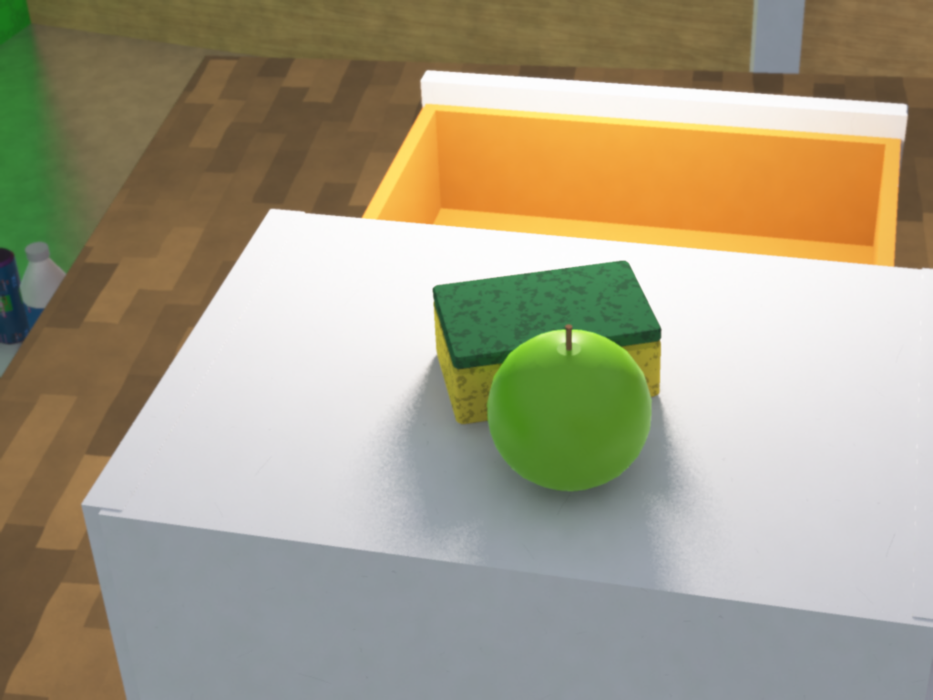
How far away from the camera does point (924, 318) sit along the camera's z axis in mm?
722

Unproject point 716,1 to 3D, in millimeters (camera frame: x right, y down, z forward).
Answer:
(581, -810, 3823)

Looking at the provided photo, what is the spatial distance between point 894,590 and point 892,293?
0.630 feet

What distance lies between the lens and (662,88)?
0.955 metres

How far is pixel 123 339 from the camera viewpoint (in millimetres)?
1695

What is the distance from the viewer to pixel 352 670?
0.657 m

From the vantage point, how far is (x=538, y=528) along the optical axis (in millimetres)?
622

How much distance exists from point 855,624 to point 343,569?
0.190m

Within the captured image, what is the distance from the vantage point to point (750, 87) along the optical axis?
2.095 meters

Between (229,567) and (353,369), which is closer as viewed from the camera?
(229,567)

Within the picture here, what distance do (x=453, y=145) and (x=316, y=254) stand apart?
0.742ft

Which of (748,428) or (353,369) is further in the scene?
(353,369)

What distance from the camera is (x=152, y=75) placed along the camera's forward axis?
14.237ft

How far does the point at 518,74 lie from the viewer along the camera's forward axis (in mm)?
2153

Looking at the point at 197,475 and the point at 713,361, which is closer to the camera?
the point at 197,475

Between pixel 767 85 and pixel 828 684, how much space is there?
1588mm

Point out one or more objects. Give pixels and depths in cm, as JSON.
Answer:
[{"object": "sponge", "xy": [533, 311], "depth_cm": 67.9}]

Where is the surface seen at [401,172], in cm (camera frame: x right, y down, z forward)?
(-3.6, -9.9, 91.9)
